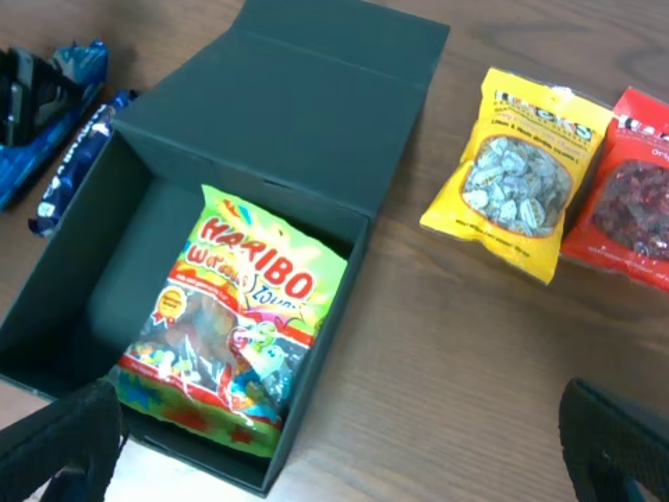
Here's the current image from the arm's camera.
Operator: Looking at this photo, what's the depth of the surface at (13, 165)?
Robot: 0.366 meters.
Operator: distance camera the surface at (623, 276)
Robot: 0.368 meters.
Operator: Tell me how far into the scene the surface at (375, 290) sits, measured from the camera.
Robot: 0.368 meters.
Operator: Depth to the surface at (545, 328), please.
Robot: 0.358 meters.
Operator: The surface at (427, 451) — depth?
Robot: 0.334 meters.
